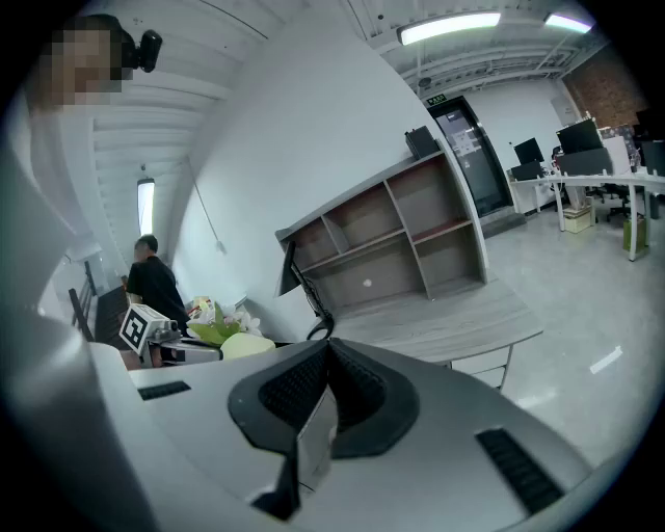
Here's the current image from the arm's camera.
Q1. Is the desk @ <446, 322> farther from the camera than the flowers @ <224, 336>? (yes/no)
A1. Yes.

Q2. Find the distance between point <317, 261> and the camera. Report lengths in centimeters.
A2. 93.7 centimeters.

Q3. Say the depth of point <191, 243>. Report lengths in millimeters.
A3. 1838 millimeters.

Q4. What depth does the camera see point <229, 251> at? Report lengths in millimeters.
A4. 1423 millimeters.

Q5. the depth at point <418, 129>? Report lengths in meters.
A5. 0.444 meters.

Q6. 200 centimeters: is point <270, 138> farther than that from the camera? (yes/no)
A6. No.

